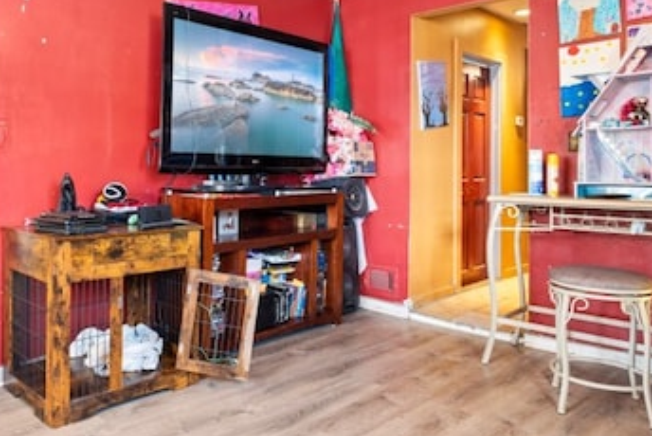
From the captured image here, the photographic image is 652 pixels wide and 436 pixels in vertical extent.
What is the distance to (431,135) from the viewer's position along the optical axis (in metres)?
4.18

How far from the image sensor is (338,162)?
403cm

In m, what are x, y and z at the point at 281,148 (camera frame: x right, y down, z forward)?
(-0.30, -0.46, 3.55)

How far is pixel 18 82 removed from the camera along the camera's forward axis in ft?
7.97

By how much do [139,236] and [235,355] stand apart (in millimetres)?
1005

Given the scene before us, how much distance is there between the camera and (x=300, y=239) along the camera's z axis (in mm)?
3410

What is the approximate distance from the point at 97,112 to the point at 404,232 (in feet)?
7.52

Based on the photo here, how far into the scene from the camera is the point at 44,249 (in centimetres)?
214

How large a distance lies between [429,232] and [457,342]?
0.97 meters

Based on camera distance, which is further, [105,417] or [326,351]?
[326,351]

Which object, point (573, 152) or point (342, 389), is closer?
point (342, 389)

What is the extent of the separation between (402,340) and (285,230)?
970 mm

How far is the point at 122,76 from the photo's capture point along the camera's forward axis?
9.37 ft

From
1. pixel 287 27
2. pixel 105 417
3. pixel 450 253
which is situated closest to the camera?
pixel 105 417

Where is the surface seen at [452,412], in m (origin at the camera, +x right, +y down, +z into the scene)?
(0.51, 0.81, 2.55)

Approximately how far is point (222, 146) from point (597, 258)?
218cm

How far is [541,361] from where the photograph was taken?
325 cm

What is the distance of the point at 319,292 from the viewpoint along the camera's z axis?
3666 millimetres

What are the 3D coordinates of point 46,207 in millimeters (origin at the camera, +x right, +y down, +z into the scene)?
(-1408, -51, 2608)

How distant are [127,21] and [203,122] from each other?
0.70 meters

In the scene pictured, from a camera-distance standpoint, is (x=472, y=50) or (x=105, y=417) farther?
(x=472, y=50)

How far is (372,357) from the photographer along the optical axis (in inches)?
125

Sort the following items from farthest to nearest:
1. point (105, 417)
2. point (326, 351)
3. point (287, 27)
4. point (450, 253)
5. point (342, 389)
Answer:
1. point (450, 253)
2. point (287, 27)
3. point (326, 351)
4. point (342, 389)
5. point (105, 417)
